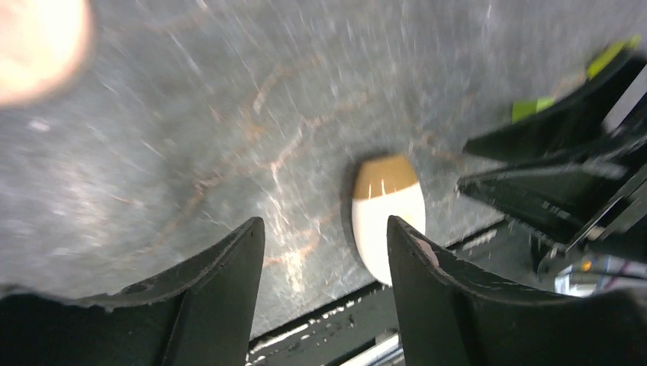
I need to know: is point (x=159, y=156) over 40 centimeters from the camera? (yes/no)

no

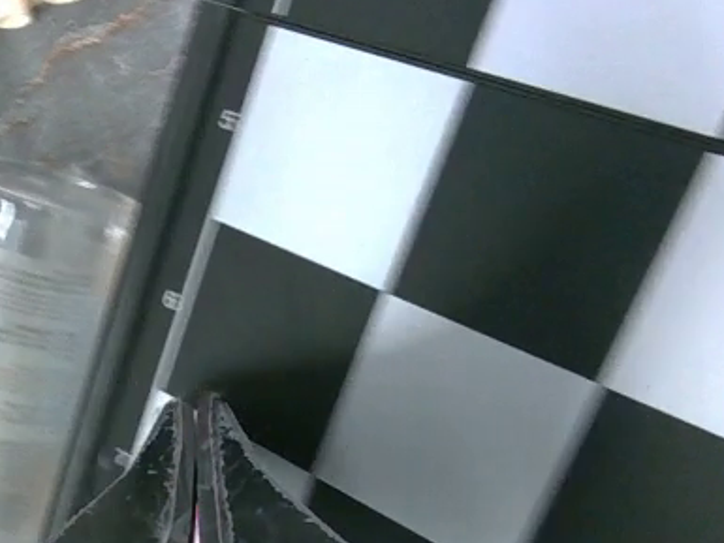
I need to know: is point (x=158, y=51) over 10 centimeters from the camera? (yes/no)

yes

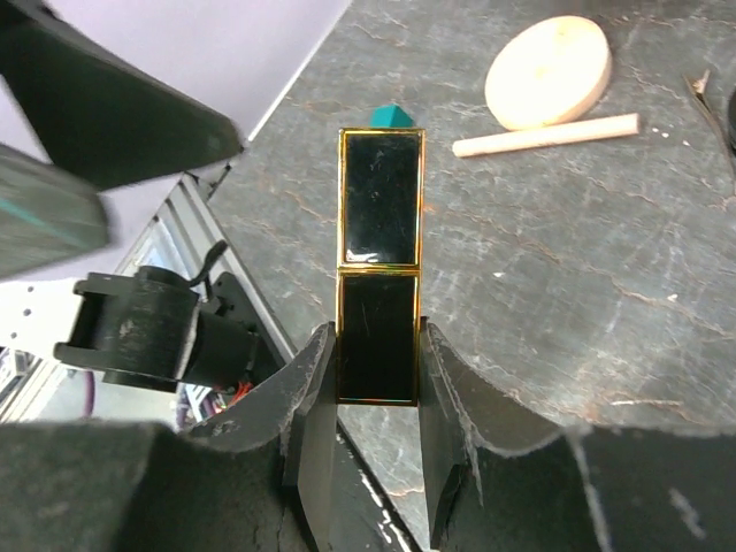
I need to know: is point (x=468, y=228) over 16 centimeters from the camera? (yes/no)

yes

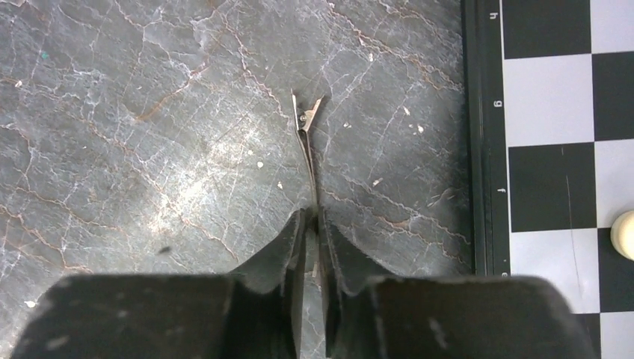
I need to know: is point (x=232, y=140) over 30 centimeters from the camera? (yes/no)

no

